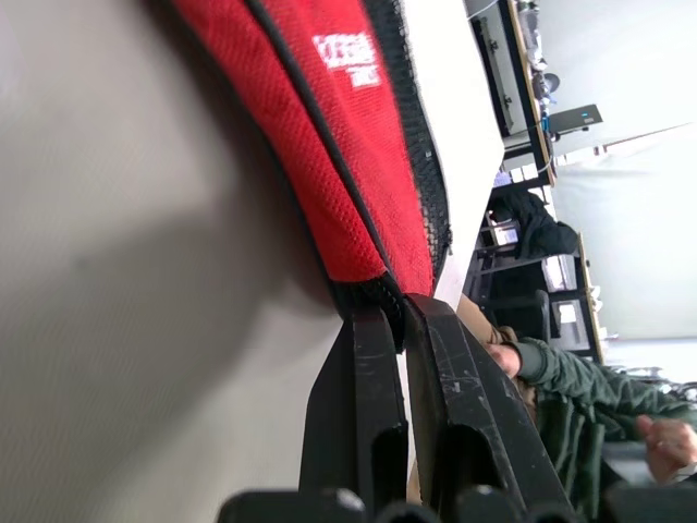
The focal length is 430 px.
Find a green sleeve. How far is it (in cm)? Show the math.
Position in the image: (550, 369)
Opposite edges: (597, 405), (609, 370)
Apparent size = √((609 - 597)² + (405 - 370)²) = 37 px
Real size ≈ 8.2 cm
Depth = focal length × real size / apparent size = 430 × 8.2 / 37 = 95.3 cm
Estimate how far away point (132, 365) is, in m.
0.078
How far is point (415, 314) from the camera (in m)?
0.086
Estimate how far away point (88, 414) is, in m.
0.071
